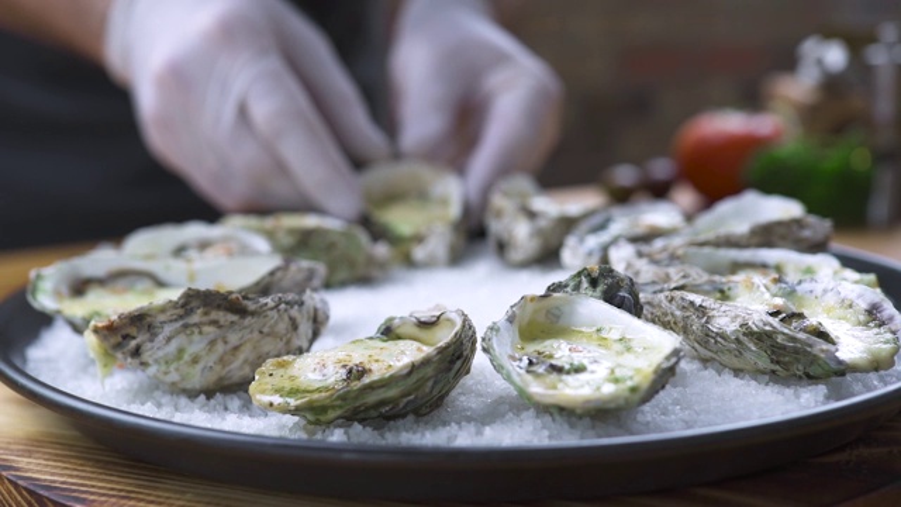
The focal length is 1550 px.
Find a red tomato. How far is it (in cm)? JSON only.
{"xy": [722, 148], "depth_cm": 93.2}
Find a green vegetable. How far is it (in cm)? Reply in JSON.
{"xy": [818, 175], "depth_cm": 86.1}
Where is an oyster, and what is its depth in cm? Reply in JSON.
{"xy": [154, 282], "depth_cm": 60.0}
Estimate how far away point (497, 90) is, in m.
0.779
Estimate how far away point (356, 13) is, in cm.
90.6
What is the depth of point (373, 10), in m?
0.911
